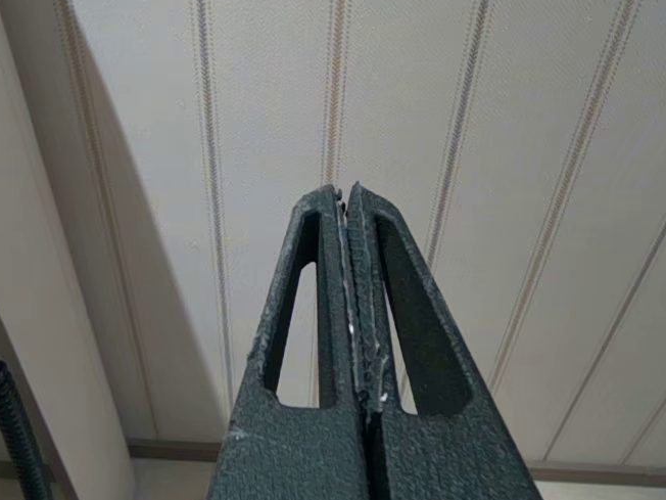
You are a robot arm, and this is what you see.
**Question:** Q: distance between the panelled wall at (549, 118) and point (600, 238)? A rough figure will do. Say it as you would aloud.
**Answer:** eighteen centimetres

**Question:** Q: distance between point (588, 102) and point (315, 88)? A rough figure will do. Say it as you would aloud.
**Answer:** twenty-six centimetres

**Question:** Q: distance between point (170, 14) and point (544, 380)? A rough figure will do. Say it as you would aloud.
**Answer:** sixty-eight centimetres

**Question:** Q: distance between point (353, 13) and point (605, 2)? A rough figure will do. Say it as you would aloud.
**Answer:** twenty-one centimetres

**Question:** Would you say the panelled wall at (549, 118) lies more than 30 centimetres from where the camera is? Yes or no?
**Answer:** yes

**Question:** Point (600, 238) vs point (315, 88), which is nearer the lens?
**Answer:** point (315, 88)

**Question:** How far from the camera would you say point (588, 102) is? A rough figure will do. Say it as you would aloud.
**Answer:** sixty-three centimetres

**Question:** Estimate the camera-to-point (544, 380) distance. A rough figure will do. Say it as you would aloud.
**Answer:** ninety-three centimetres

